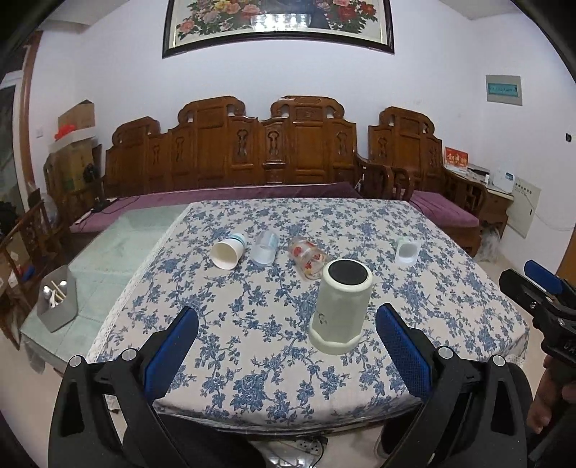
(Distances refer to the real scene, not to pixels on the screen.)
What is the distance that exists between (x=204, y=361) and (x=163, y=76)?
6.319 feet

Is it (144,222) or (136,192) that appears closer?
(144,222)

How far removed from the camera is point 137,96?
1197 mm

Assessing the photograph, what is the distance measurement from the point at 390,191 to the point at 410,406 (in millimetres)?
944

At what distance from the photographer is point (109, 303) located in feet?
1.233

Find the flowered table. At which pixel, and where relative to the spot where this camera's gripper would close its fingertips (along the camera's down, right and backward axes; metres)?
(450, 288), offset (0.071, 0.395, -0.293)

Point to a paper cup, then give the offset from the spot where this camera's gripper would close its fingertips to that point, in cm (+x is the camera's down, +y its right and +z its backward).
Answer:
(228, 252), offset (-1.7, -13.4, -35.5)

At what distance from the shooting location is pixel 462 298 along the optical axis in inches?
15.31

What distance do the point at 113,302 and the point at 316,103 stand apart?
1583 millimetres

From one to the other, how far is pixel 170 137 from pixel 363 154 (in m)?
1.473

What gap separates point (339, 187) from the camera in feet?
4.616

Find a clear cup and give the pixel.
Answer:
(265, 248)

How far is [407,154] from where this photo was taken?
143.3cm

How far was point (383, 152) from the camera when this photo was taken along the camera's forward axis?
4.734 feet

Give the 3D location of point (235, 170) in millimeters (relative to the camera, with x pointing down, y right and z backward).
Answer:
(-522, -361, -1458)

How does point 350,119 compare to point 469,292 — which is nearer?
point 469,292

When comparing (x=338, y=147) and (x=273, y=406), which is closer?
(x=273, y=406)

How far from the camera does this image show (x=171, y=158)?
55.85 inches

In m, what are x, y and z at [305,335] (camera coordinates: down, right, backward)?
(0.152, 0.029, -0.349)

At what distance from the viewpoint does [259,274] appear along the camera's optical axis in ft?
1.609
